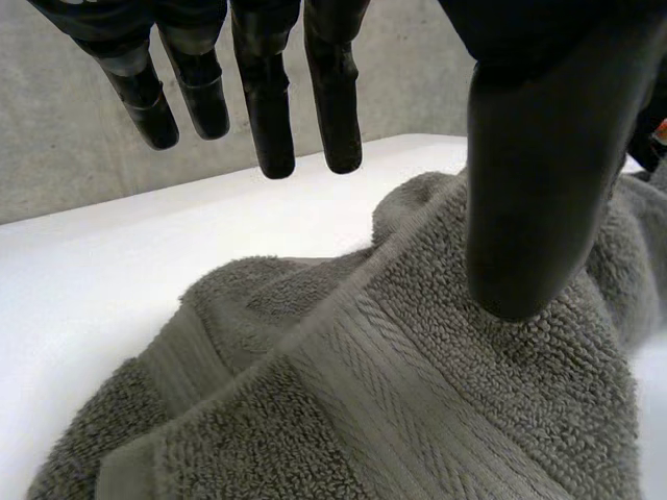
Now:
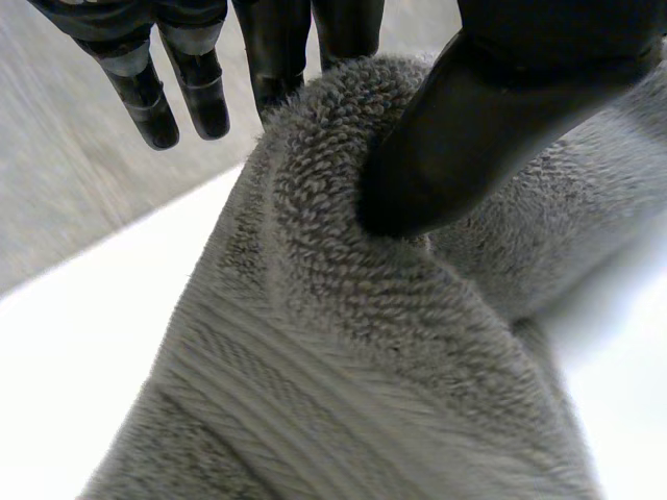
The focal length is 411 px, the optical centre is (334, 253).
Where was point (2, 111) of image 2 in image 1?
[54, 56]
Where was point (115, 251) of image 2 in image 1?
[119, 212]
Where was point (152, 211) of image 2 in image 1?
[164, 187]
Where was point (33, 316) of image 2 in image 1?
[23, 250]
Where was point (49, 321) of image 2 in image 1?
[37, 258]
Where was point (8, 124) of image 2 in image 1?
[56, 69]
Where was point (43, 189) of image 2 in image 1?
[68, 137]
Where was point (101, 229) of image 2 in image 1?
[111, 191]
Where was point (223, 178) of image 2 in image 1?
[240, 174]
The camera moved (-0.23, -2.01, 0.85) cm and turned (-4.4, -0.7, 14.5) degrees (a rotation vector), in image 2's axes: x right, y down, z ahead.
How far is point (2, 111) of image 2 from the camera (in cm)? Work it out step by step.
Same point in image 1: (54, 56)
Lens distortion: small
With the camera's turn undone = (54, 56) rotated by (4.4, 0.7, -14.5) degrees = (7, 97)
Shift in y = 97 − 111 = -14 px
Pixels from centre = 97 − 253 = -156 px
Depth = (focal length × move down − pixels from centre × move ahead) ÷ shift = (411 × (-2.01) − (-156) × 0.85) ÷ (-14) = (-826.11 − (-132.6)) ÷ (-14) = -693.51 ÷ (-14) = 49.5 cm
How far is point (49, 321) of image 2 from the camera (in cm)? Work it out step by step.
Same point in image 1: (37, 258)
Lens distortion: small
With the camera's turn undone = (37, 258) rotated by (4.4, 0.7, -14.5) degrees = (53, 300)
Shift in y = 300 − 321 = -21 px
Pixels from centre = 300 − 253 = 47 px
Depth = (focal length × move down − pixels from centre × move ahead) ÷ shift = (411 × (-2.01) − 47 × 0.85) ÷ (-21) = (-826.11 − 39.95) ÷ (-21) = -866.06 ÷ (-21) = 41.2 cm
